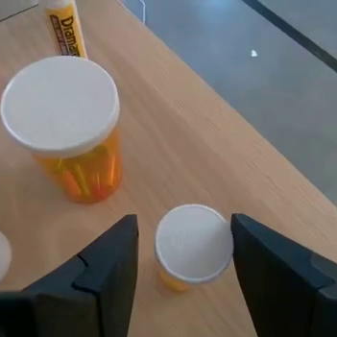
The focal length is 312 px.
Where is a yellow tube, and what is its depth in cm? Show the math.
Pixel: (65, 30)
Endpoints: (52, 31), (80, 24)
Size in the image = √((80 - 52)² + (31 - 24)²) = 29 px
Real size ≈ 1.6 cm
Depth = focal length · real size / size in the image = 312 · 1.6 / 29 = 17.2 cm
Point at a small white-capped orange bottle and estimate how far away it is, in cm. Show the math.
Pixel: (194, 248)
Endpoints: (185, 205), (201, 283)
Size in the image = √((201 - 185)² + (283 - 205)²) = 80 px
Real size ≈ 2.5 cm
Depth = focal length · real size / size in the image = 312 · 2.5 / 80 = 9.8 cm
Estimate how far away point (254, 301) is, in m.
0.088
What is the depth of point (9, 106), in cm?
11.8
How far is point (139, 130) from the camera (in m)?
0.195
